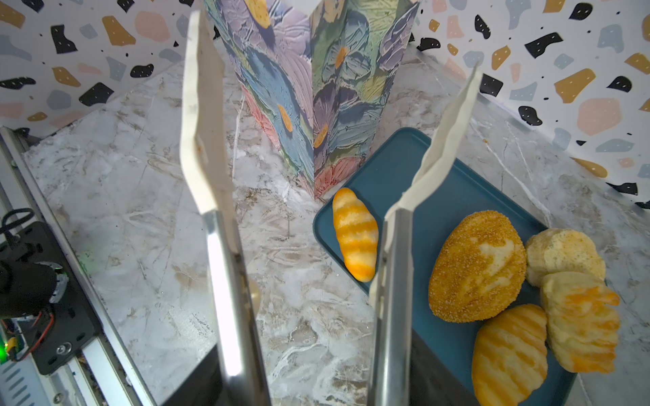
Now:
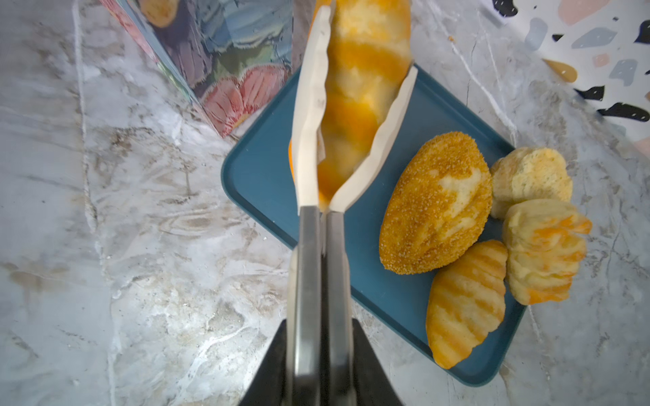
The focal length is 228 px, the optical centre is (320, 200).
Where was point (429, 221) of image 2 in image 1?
[471, 276]
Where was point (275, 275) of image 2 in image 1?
[343, 305]
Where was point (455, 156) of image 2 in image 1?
[491, 229]
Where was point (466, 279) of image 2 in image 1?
[507, 333]
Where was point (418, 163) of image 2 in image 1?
[460, 231]
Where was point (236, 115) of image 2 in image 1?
[325, 185]
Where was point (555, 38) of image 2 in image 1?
[579, 143]
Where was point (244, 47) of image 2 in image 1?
[342, 148]
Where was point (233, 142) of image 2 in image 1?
[321, 203]
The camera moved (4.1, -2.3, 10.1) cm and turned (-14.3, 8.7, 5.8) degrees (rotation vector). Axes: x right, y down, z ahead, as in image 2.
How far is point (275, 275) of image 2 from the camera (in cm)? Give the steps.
In image 1: (343, 305)
Lens distortion: small
Without the rotation = (343, 305) rotated by (14.3, -8.7, -5.8) degrees = (315, 241)
Disparity in x = 315 - 275 = 40 px
Pixels from centre = 315 - 320 = -5 px
Depth = (focal length × move right - pixels from centre × move ahead) / disparity = (228 × 4.1 - (-5) × 10.1) / 40 = (934.8 - (-50.5)) / 40 = 985.3 / 40 = 24.6 cm
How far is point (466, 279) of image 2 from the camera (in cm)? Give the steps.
In image 1: (507, 333)
Lens distortion: small, but non-square pixels can throw off triangulation
Estimated depth ≈ 23.8 cm
